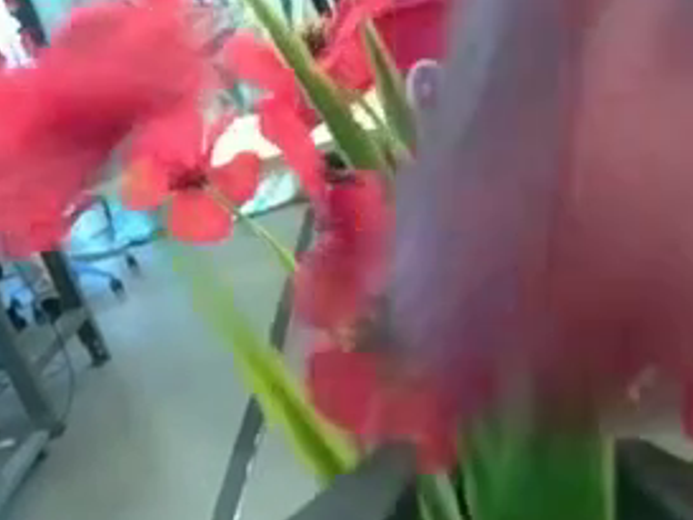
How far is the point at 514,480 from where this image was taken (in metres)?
0.099

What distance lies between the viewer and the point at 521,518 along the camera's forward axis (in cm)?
9.8

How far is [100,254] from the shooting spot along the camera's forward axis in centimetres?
442.0

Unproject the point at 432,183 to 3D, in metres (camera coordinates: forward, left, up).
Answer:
(0.102, -0.011, 0.009)

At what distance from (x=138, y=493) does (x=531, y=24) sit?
2410 mm

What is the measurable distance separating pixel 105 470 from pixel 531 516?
2.598m

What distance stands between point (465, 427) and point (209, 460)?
2377mm

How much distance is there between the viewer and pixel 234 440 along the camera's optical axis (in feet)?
8.018

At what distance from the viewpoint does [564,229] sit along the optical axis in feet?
0.305

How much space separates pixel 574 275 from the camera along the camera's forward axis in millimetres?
94

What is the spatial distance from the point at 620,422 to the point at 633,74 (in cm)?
4.1

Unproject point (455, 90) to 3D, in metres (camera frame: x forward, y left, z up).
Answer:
(0.101, -0.013, 0.020)

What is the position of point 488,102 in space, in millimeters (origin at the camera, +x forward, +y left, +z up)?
(97, -17, 18)

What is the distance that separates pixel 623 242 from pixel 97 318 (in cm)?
391.2

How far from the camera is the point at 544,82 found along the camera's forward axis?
93mm

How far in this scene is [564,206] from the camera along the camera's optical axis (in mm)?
92

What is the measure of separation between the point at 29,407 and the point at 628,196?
2.979 meters

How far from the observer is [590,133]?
0.092m
